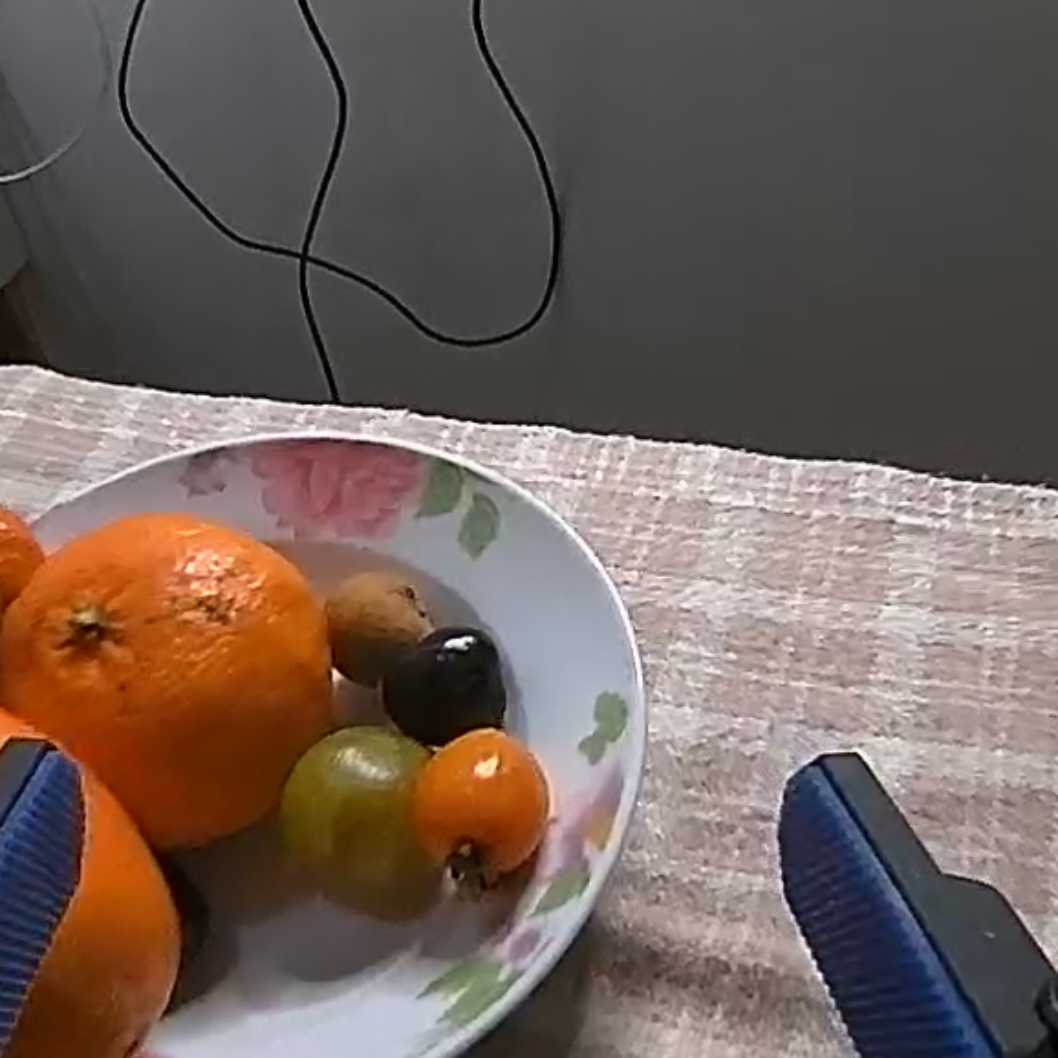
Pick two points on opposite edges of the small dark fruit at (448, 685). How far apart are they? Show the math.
Physical size ≈ 2.5 cm
Edge pixels: (386, 705), (502, 668)
Size in the image = √((502 − 386)² + (705 − 668)²) = 122 px
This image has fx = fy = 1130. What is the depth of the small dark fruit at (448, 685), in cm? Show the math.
Depth = focal length × physical size ÷ size in the image = 1130 × 2.5 ÷ 122 = 23.2 cm
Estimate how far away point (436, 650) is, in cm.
22.8
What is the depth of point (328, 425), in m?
0.349
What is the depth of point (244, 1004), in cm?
20.0
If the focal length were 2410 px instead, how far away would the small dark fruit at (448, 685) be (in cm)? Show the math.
Depth = focal length × physical size ÷ size in the image = 2410 × 2.5 ÷ 122 = 49.4 cm
